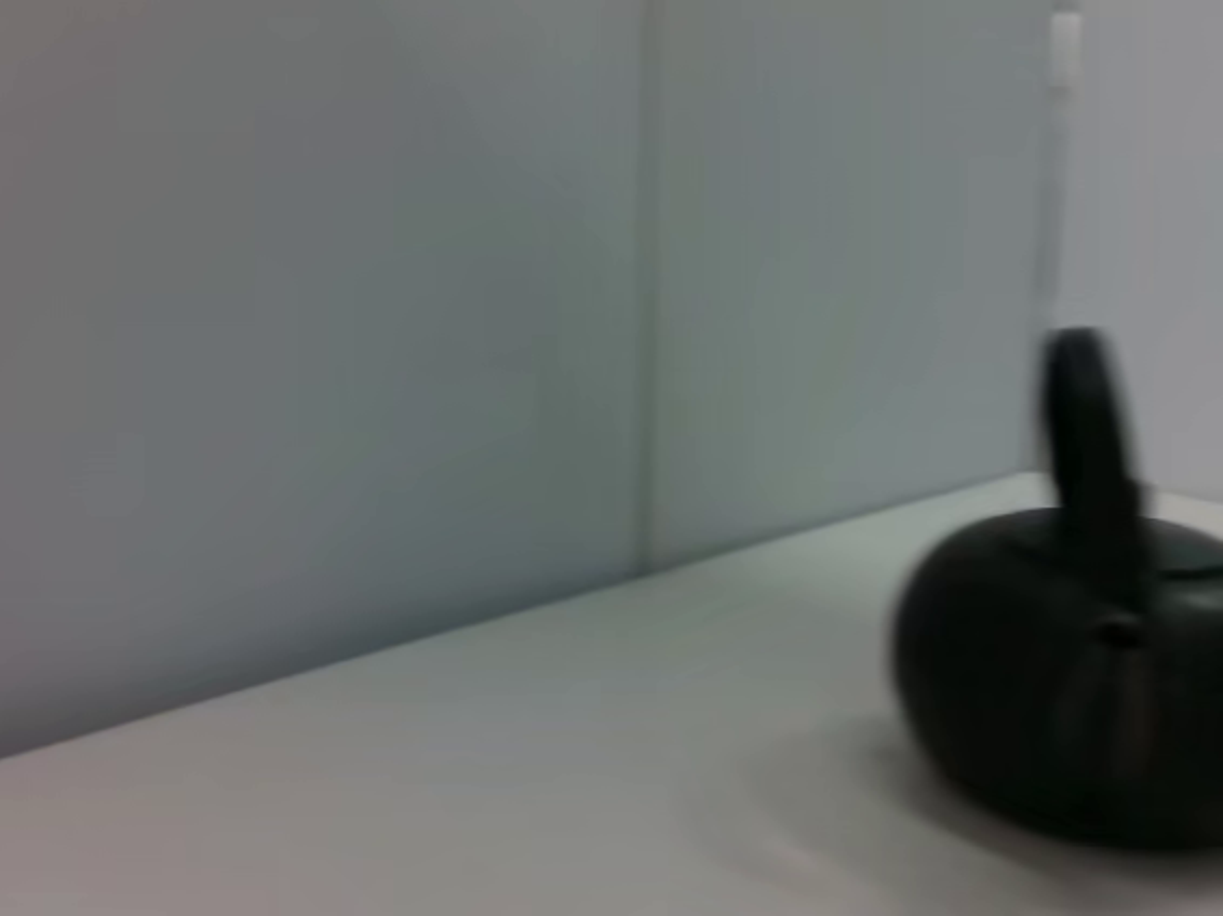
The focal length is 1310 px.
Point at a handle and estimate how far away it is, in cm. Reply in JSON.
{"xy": [1090, 461], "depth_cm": 39.2}
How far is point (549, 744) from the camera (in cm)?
46.8
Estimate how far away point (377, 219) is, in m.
0.524
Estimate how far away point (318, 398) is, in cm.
52.0
